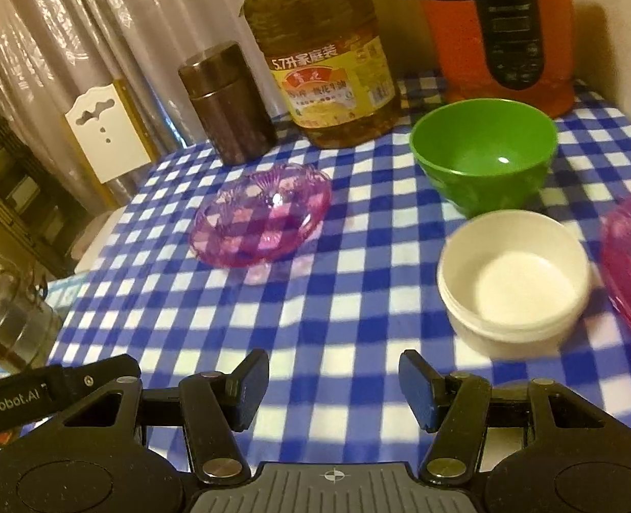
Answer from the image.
what depth is the surface at column 86, row 246 at -> About 1874 mm
distance camera the surface at column 352, row 383 -> About 289 mm
Where along the depth axis is the surface at column 282, row 325, counting from the camera? -> About 359 mm
Give an estimate of the distance between the surface at column 339, row 219 and the surface at column 281, row 183. -> About 141 mm
How much farther away does the surface at column 281, row 183 sit than the surface at column 339, row 219? -> About 102 mm
